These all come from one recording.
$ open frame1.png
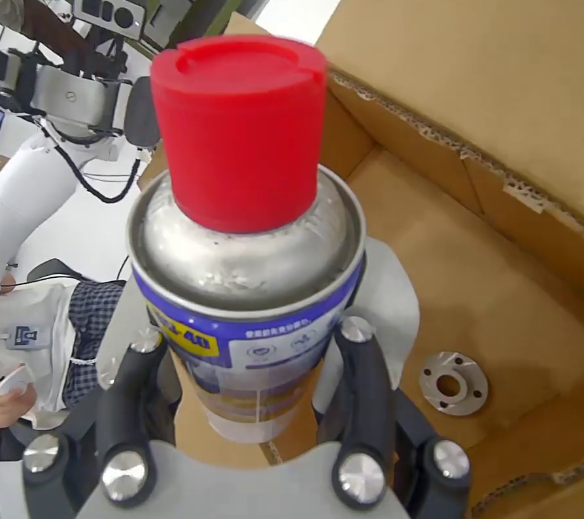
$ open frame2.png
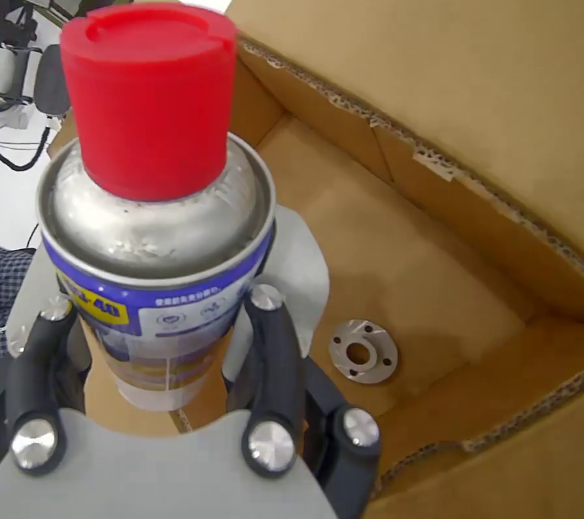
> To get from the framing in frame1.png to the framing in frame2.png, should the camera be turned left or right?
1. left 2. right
2
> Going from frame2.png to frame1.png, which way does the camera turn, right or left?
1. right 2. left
2
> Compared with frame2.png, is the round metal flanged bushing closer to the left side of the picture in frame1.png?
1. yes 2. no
2
